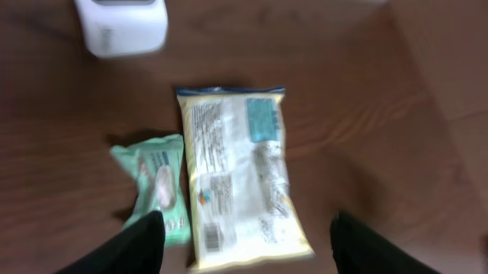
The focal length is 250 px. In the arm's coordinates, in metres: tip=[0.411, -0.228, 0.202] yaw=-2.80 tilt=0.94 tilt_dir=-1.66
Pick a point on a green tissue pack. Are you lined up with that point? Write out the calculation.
Green tissue pack: pixel (149, 159)
Going straight down, the gripper lands at: (147, 227)
Error right in the image ≈ -0.012 m
Error up in the image ≈ 0.067 m
Image right, in the arm's axes = (cos(yaw), sin(yaw)) = (cos(-2.80), sin(-2.80)) = (-0.942, -0.335)
Image up, in the arm's axes = (-sin(yaw), cos(yaw)) = (0.335, -0.942)
Move = error right × image right + error up × image up = -0.012 × (-0.942, -0.335) + 0.067 × (0.335, -0.942) = (0.034, -0.059) m
New position = tip + move = (0.411, -0.228) + (0.034, -0.059) = (0.445, -0.287) m
Length of the move = √(0.034² + (-0.059)²) = 0.068 m
Lined up (within 0.02 m)? 0.068 ≥ 0.02, so no
